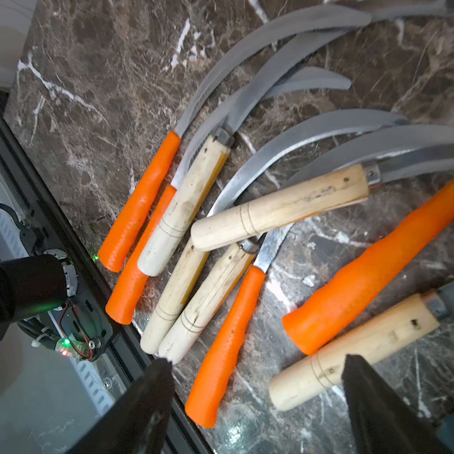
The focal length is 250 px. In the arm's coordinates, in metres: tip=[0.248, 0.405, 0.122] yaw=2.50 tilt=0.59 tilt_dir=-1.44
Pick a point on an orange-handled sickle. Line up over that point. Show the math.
Orange-handled sickle: at (114, 251)
Where the gripper would land: (316, 296)
Error right in the picture ≈ -0.201 m
Error up in the picture ≈ 0.017 m
Picture right, in the arm's axes = (cos(yaw), sin(yaw)) = (cos(2.50), sin(2.50)) = (-0.801, 0.598)
Picture up, in the arm's axes = (-sin(yaw), cos(yaw)) = (-0.598, -0.801)
Move = error right · picture right + error up · picture up = -0.201 · (-0.801, 0.598) + 0.017 · (-0.598, -0.801) = (0.151, -0.134) m
Target = tip + move = (0.248, 0.405) + (0.151, -0.134) = (0.399, 0.271) m
Distance to move = √(0.151² + (-0.134)²) = 0.202 m
Lined up before the move (within 0.02 m)? 0.202 ≥ 0.02, so no
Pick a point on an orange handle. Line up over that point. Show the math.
Orange handle: at (336, 305)
Where the gripper would land: (316, 296)
Error right in the picture ≈ 0.014 m
Error up in the picture ≈ -0.003 m
Picture right, in the arm's axes = (cos(yaw), sin(yaw)) = (cos(2.50), sin(2.50)) = (-0.801, 0.598)
Picture up, in the arm's axes = (-sin(yaw), cos(yaw)) = (-0.598, -0.801)
Move = error right · picture right + error up · picture up = 0.014 · (-0.801, 0.598) + (-0.003) · (-0.598, -0.801) = (-0.009, 0.011) m
Target = tip + move = (0.248, 0.405) + (-0.009, 0.011) = (0.239, 0.416) m
Distance to move = √((-0.009)² + 0.011²) = 0.014 m
Lined up before the move (within 0.02 m)? 0.014 < 0.02, so yes
